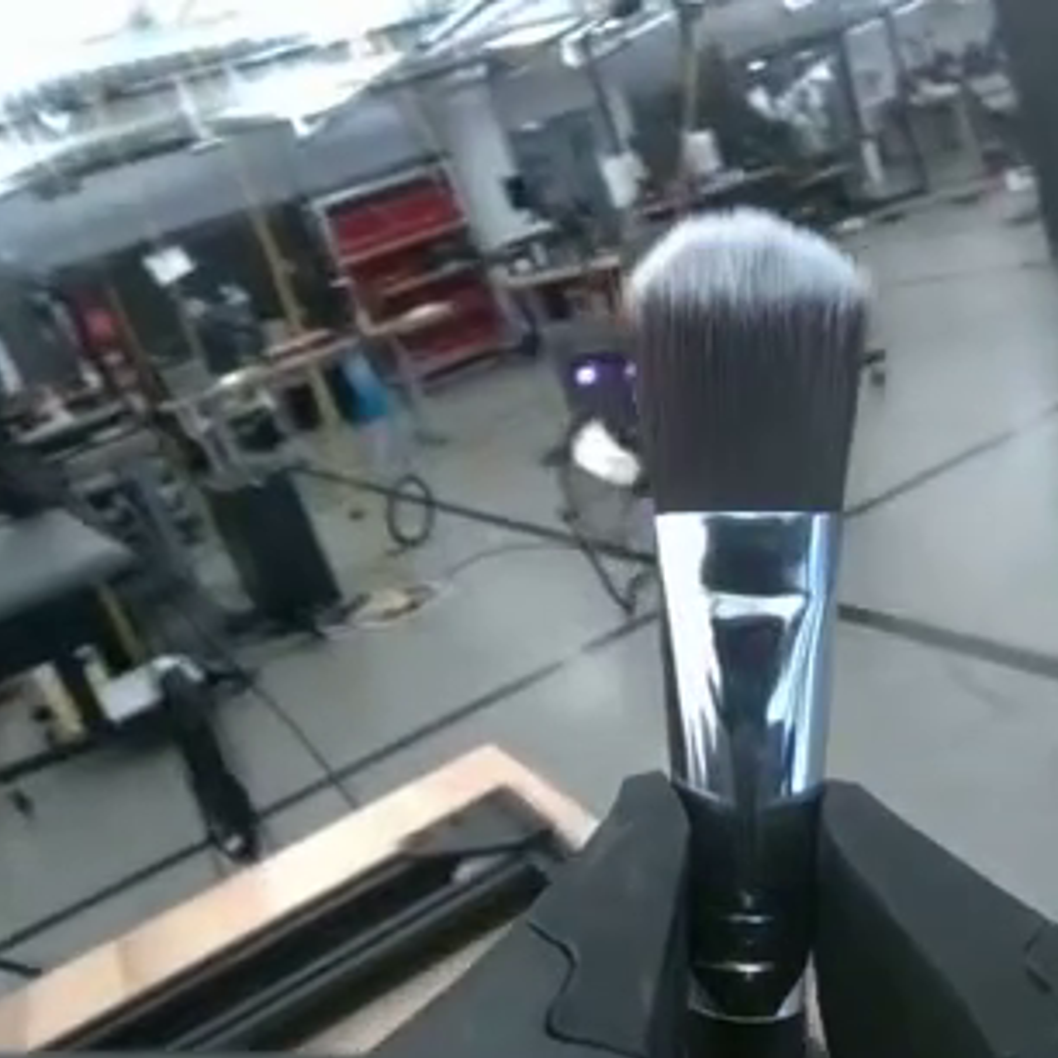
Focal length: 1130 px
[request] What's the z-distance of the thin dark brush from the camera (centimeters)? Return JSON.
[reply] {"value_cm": 9.4}
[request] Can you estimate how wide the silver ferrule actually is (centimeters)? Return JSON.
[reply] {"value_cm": 1.3}
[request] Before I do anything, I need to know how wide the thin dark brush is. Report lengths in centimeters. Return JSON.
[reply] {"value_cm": 1.9}
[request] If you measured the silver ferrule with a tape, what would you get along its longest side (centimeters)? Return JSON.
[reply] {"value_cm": 4.5}
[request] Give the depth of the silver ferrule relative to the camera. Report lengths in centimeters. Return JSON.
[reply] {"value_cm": 9.8}
